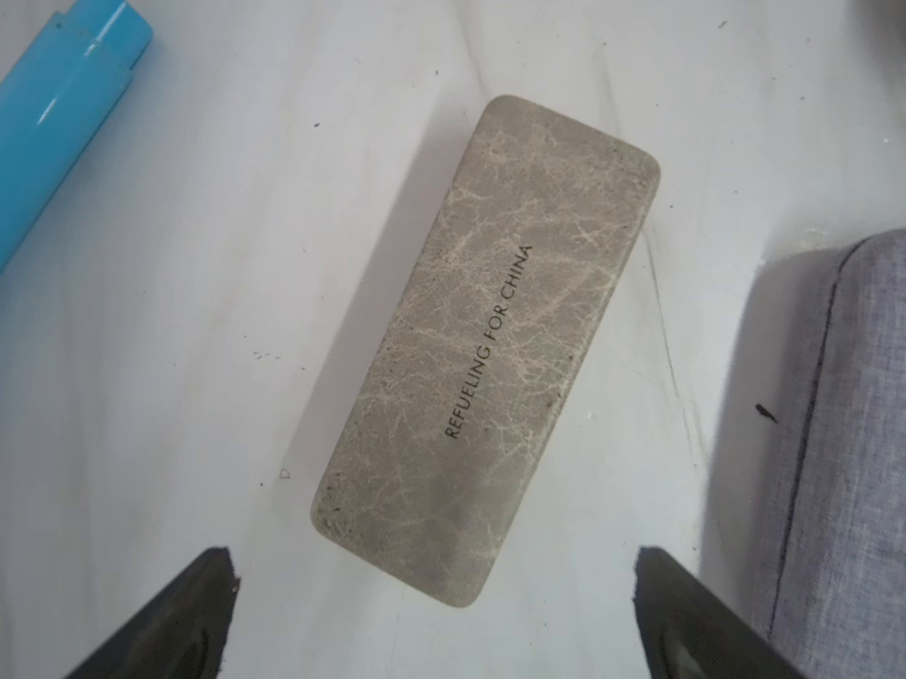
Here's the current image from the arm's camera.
Determine if the end effector, advanced 2 centimetres along its pointing direction, would still be short of the grey eyeglass case seen at (x=900, y=486).
Answer: yes
How far laterally do the gripper fingers have to travel to be aligned with the grey eyeglass case seen at (x=900, y=486) (cm)? Round it.
Answer: Close to 14 centimetres right.
